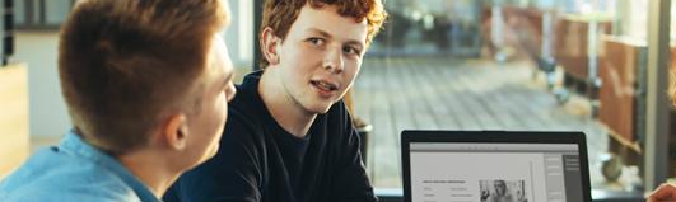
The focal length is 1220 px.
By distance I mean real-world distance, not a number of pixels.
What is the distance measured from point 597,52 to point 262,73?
316 cm

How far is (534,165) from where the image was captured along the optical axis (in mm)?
2451

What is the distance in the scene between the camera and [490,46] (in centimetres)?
526

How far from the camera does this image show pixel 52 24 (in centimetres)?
969

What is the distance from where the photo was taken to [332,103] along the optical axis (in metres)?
2.24

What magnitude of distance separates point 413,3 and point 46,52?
5068 mm

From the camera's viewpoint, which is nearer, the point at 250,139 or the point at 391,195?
the point at 250,139

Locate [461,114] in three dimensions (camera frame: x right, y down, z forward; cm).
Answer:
(53, 6, 529)

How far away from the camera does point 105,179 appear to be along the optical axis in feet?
4.06

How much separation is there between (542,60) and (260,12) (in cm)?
130

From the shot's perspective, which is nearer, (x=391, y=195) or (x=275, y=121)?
(x=275, y=121)

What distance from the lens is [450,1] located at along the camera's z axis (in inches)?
206

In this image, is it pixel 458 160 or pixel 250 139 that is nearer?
pixel 250 139

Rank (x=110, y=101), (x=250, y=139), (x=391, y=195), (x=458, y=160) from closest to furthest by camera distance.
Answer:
(x=110, y=101) → (x=250, y=139) → (x=458, y=160) → (x=391, y=195)

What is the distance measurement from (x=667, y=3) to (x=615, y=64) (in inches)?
15.3

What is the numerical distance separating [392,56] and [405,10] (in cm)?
20

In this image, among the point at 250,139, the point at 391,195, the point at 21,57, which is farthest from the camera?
the point at 21,57

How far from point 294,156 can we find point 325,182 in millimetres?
145

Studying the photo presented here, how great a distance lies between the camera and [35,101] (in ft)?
31.0

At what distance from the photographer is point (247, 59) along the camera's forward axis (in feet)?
26.4

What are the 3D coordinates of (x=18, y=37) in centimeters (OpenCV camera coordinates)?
(-248, -49, 954)

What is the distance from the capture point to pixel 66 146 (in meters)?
1.27

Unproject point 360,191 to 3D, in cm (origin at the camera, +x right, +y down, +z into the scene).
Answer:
(4, 17, 234)
